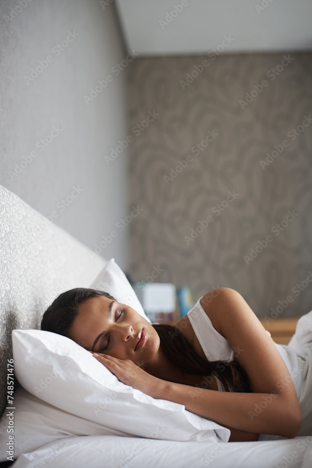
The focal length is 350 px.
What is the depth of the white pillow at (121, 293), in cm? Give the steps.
Endpoints: (90, 286), (150, 321)
Physical size ≈ 25.1 cm
Apparent size = sqrt((150 - 90)^2 + (321 - 286)^2) = 69 px
Distance = focal length * physical size / apparent size = 350 * 25.1 / 69 = 127.3 cm
